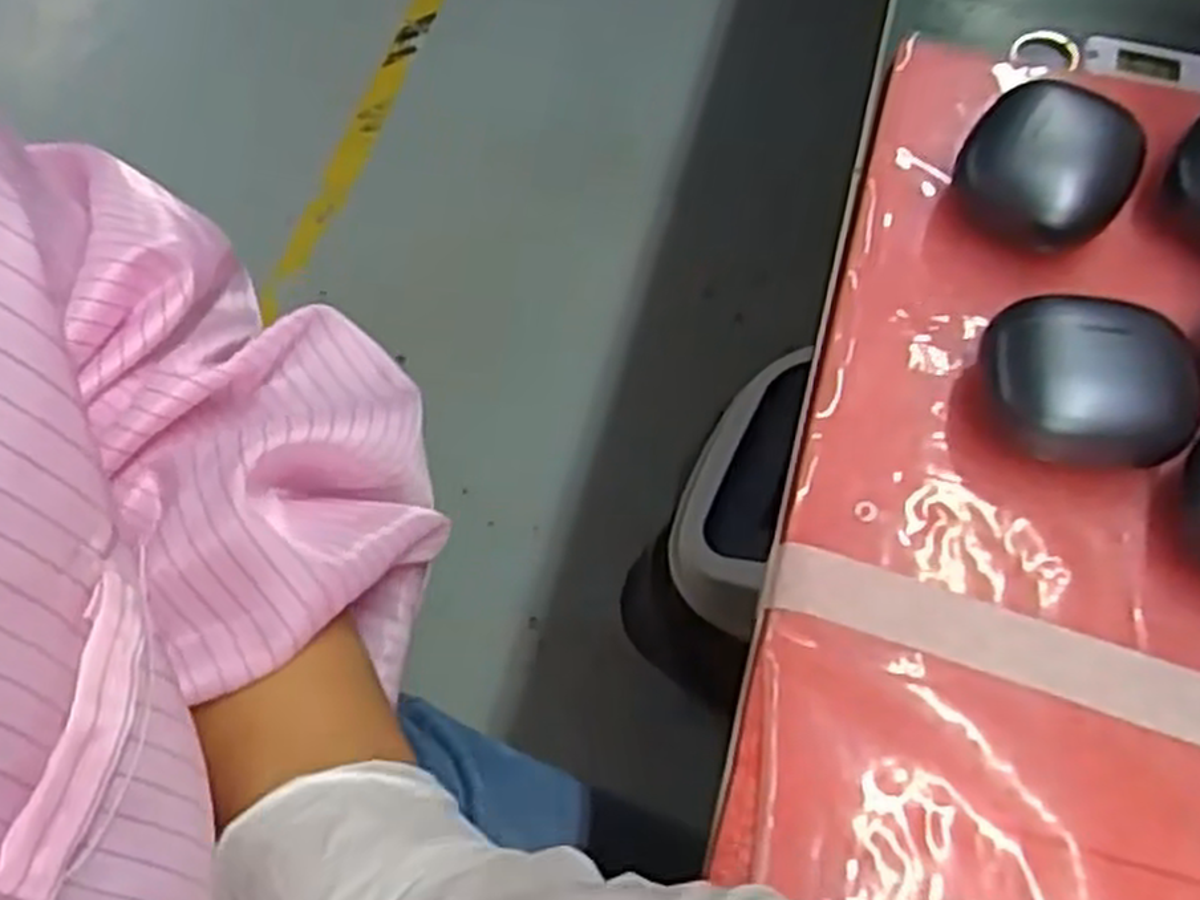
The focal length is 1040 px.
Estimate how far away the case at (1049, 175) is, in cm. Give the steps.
Edge pixels: (955, 164), (1143, 164)
Real size ≈ 5.9 cm
Size in pixels = 1143 - 955 = 188 px
Distance from the camera = focal length × real size / size in pixels = 1040 × 5.9 / 188 = 32.6 cm
